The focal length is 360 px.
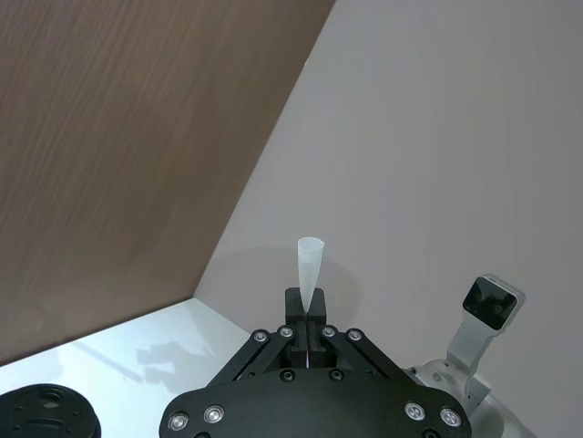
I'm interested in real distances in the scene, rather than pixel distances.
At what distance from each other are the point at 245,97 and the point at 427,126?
0.351m

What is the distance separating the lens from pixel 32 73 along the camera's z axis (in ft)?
0.994

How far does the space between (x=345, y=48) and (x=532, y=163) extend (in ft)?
1.361

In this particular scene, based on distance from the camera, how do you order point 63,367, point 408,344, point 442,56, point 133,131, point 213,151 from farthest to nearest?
point 408,344
point 442,56
point 213,151
point 63,367
point 133,131

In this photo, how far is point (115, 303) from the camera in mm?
588

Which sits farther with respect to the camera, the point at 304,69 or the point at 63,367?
the point at 304,69

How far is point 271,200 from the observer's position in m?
0.798

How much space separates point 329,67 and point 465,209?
391 millimetres

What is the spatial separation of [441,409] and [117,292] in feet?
1.864

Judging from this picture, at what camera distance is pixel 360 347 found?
14.9cm

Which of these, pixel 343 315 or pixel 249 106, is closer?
pixel 249 106

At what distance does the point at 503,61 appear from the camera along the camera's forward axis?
64.3cm

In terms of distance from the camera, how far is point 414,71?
689mm

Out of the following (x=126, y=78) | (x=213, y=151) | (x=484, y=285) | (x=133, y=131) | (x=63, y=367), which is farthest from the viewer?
(x=213, y=151)

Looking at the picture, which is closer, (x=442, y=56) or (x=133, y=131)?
(x=133, y=131)

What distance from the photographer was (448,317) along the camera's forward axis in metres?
0.706

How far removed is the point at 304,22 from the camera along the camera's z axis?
2.199 ft

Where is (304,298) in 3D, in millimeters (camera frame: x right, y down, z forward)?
(6, 36, 165)

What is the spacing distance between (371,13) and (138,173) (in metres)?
0.548

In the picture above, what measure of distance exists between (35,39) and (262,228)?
56.3 cm

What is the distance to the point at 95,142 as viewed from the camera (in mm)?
396

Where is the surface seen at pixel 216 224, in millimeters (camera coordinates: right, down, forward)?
(-162, 7, 781)

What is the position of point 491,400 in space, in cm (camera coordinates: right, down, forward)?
(26.2, 23.4, 46.3)
